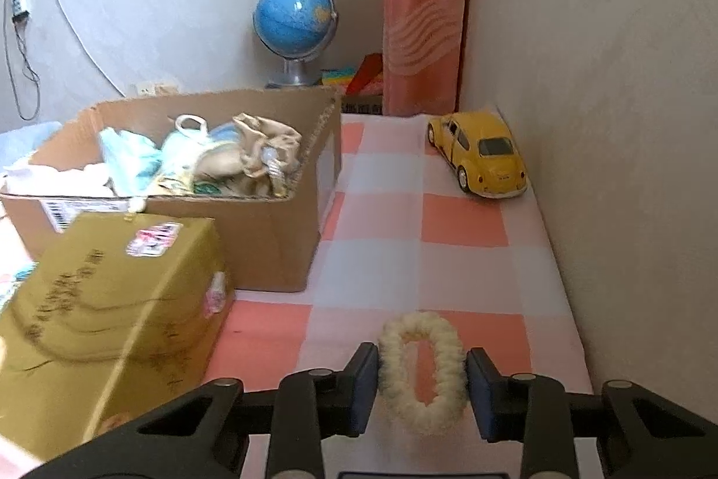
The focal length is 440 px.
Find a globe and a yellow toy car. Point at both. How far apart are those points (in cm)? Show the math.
Globe: pixel (295, 18), depth ≈ 85.8 cm
Yellow toy car: pixel (479, 155), depth ≈ 29.9 cm
Gap in the image plane ≈ 57.1 cm
Depth gap = 85.8 − 29.9 = 55.9 cm
Straight-line distance = √(gap in the image plane² + depth gap²) = √(57.1² + 55.9²) = 79.9 cm
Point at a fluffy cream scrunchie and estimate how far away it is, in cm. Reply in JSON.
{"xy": [421, 372], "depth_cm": 18.5}
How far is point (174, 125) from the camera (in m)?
0.291
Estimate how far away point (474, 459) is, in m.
0.162
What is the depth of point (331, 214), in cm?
28.6
